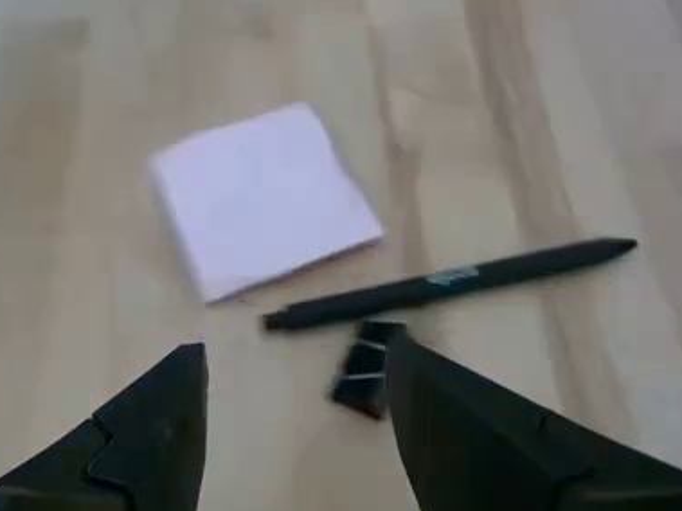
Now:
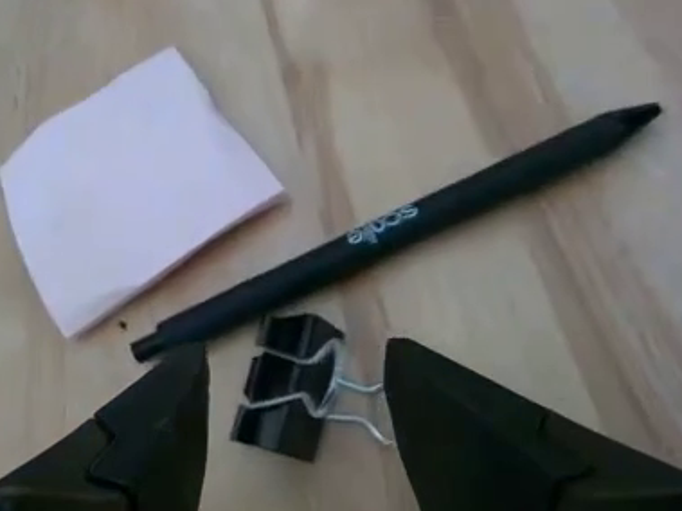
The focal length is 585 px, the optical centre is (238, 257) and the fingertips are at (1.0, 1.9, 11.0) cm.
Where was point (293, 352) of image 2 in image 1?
[384, 346]
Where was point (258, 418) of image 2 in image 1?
[351, 386]
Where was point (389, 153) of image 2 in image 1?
[457, 227]
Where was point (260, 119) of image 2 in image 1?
[367, 178]
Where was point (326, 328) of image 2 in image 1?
[406, 335]
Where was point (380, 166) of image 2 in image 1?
[450, 234]
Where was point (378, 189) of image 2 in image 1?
[448, 249]
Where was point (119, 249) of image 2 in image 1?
[252, 246]
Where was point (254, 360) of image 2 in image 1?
[349, 347]
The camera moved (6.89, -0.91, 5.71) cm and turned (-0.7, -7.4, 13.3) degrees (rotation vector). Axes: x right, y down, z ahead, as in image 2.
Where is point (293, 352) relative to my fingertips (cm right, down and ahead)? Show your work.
Same point in image 1: (384, 346)
Lens distortion: small
With the camera's turn undone = (384, 346) rotated by (0.7, 7.4, -13.3) degrees = (483, 296)
Disparity in x = 483 − 293 = 190 px
Pixels from centre = 483 − 238 = 245 px
Depth = (focal length × move right − pixels from centre × move ahead) ÷ disparity = (585 × 6.89 − 245 × 5.71) ÷ 190 = (4030.65 − 1398.95) ÷ 190 = 2631.7 ÷ 190 = 13.9 cm
Right of the camera = (x − centre x) × depth ÷ focal length = (293 − 238) × 13.9 ÷ 585 = 1.3 cm
Down from the camera = (y − centre y) × depth ÷ focal length = (352 − 257) × 13.9 ÷ 585 = 2.3 cm
From the fingertips = (right, down, depth) − fingertips = (1.3, 2.3, 13.9) − (1.0, 1.9, 11.0) = (0.3, 0.4, 2.9) cm
Between the fingers? no
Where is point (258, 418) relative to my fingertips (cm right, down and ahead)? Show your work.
Same point in image 1: (351, 386)
Lens distortion: small
With the camera's turn undone = (351, 386) rotated by (0.7, 7.4, -13.3) degrees = (458, 344)
Disparity in x = 458 − 258 = 200 px
Pixels from centre = 458 − 238 = 220 px
Depth = (focal length × move right − pixels from centre × move ahead) ÷ disparity = (585 × 6.89 − 220 × 5.71) ÷ 200 = (4030.65 − 1256.2) ÷ 200 = 2774.45 ÷ 200 = 13.9 cm
Right of the camera = (x − centre x) × depth ÷ focal length = (258 − 238) × 13.9 ÷ 585 = 0.5 cm
Down from the camera = (y − centre y) × depth ÷ focal length = (418 − 257) × 13.9 ÷ 585 = 3.8 cm
From the fingertips = (right, down, depth) − fingertips = (0.5, 3.8, 13.9) − (1.0, 1.9, 11.0) = (-0.5, 1.9, 2.9) cm
Between the fingers? no
